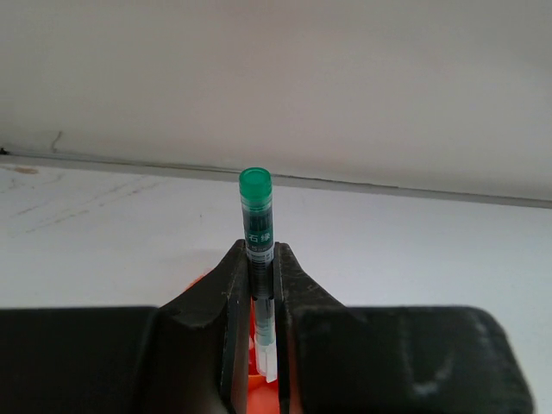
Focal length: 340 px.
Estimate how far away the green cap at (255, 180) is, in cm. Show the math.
True span ≈ 1.0 cm
Endpoints: (255, 167), (255, 202)
Span in the image = 202 − 167 = 35 px
Depth = focal length × true span / span in the image = 340 × 1.0 / 35 = 9.7 cm
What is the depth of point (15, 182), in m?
0.435
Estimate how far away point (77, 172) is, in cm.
46.0
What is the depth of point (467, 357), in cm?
3.1
